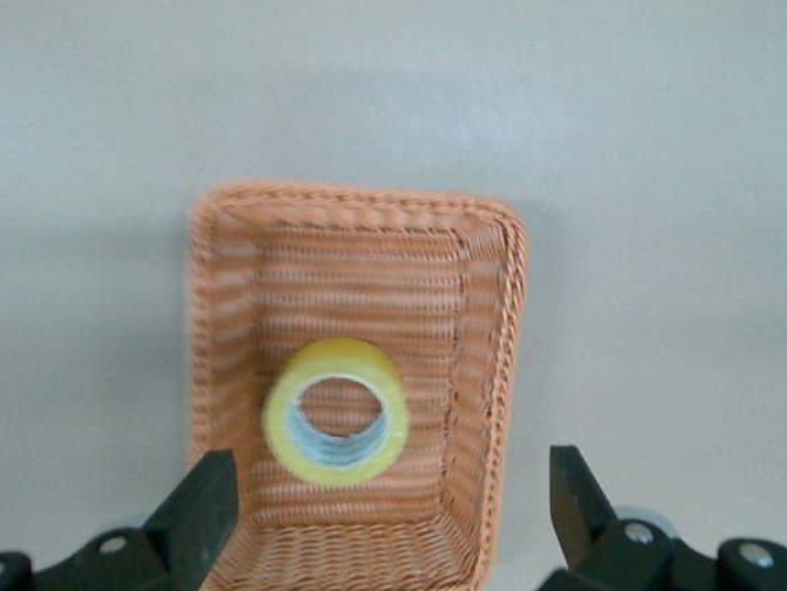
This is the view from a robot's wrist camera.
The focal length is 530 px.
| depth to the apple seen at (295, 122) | apple not found |
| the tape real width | 0.11 m |
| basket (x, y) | (357, 262) |
